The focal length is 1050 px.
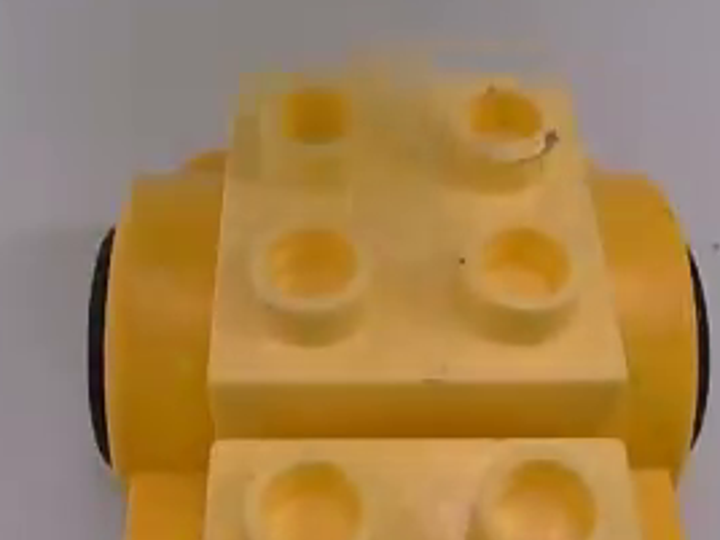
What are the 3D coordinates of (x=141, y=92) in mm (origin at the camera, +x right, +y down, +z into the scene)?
(-33, -27, 158)

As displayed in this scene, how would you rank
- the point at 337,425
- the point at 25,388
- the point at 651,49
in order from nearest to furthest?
the point at 337,425
the point at 25,388
the point at 651,49

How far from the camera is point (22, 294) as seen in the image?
0.136 metres

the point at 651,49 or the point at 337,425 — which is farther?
the point at 651,49

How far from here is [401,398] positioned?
0.269 feet

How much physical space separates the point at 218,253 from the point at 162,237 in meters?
0.013

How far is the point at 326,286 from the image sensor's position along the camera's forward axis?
0.286 feet

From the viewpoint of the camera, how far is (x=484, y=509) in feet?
0.247

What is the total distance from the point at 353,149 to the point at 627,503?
0.039 m

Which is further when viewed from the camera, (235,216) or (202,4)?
(202,4)

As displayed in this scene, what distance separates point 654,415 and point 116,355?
51mm

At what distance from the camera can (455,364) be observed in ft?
0.272

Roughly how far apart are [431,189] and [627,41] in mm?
87

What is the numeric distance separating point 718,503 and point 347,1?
0.320ft

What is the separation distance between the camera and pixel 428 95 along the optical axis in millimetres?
99

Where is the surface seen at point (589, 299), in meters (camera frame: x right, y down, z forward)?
(0.019, 0.002, 0.088)

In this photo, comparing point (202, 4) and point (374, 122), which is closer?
point (374, 122)

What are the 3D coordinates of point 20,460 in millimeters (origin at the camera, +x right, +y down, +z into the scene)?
(-39, 22, 122)

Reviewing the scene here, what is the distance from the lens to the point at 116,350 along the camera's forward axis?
97 millimetres

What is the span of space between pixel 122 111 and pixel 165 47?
0.60 inches

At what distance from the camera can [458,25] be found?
168 millimetres

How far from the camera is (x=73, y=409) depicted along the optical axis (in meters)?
0.126

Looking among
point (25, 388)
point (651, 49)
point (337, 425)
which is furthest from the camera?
point (651, 49)
